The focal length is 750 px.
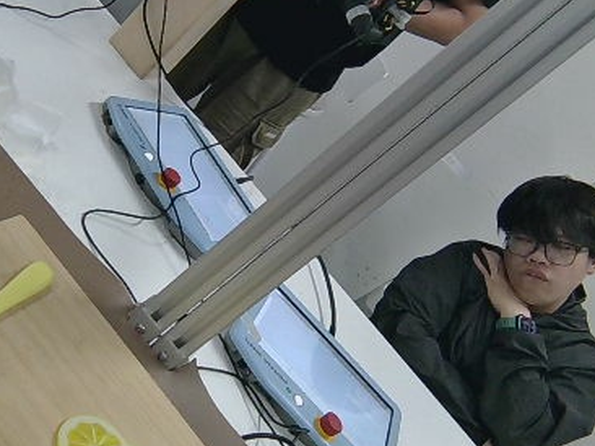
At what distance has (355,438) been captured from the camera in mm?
1027

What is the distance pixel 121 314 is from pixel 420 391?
809mm

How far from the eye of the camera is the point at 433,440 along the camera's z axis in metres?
1.267

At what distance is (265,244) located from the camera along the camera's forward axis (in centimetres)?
62.5

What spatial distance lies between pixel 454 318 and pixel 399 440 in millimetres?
412

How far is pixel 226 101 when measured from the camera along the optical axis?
5.444 feet

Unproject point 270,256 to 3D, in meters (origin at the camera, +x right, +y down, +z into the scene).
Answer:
(-0.023, 0.028, 0.626)

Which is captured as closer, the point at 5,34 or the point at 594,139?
the point at 5,34

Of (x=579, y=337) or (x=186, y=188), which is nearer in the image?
(x=186, y=188)

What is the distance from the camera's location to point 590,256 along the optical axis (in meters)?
1.501

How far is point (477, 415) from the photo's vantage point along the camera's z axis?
144.6cm

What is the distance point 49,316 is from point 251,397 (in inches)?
16.20

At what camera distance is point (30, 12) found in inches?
45.11

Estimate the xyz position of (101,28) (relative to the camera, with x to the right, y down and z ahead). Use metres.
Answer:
(-0.349, -0.347, 1.311)

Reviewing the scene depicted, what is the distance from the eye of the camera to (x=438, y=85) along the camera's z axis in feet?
1.846

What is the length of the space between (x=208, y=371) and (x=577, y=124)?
1.825 meters

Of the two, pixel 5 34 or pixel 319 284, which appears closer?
pixel 5 34

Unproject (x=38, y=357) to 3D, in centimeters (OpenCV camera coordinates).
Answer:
(-19.5, 10.1, 55.1)

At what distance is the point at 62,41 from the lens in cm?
116.8

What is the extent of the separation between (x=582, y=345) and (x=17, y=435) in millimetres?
1290

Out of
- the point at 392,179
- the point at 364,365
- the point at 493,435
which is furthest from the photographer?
the point at 493,435

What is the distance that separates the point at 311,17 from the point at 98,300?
3.396ft

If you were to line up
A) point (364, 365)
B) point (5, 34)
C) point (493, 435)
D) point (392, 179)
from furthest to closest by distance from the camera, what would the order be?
point (493, 435) → point (364, 365) → point (5, 34) → point (392, 179)
